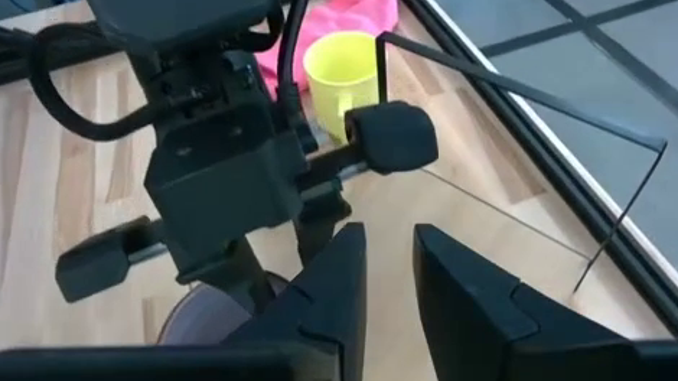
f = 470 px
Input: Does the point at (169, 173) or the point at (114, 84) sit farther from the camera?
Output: point at (114, 84)
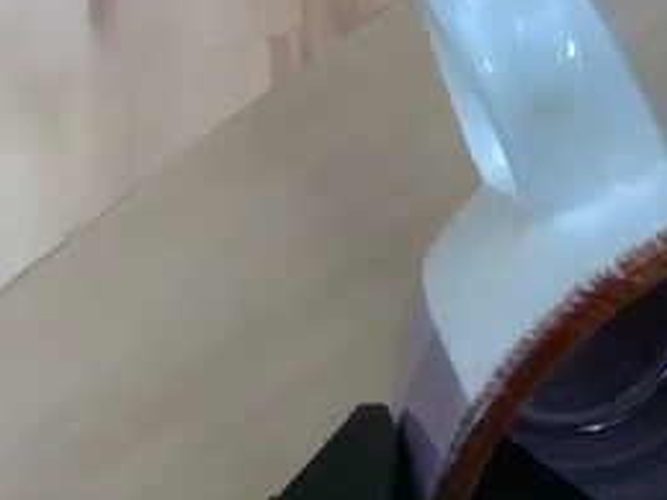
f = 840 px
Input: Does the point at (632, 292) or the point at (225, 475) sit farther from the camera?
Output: point at (225, 475)
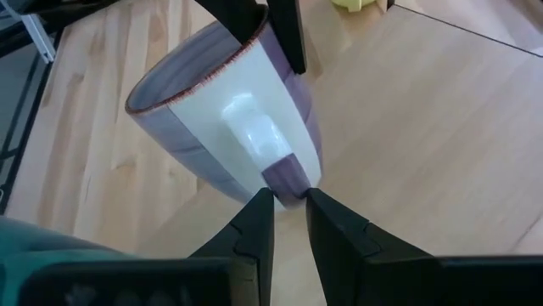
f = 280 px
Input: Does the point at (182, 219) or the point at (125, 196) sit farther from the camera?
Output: point at (125, 196)
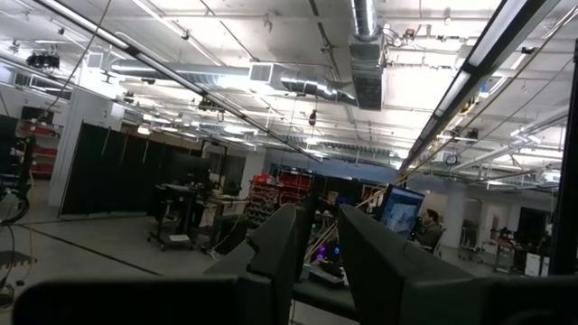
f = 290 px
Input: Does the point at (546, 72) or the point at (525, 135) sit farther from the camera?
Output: point at (525, 135)
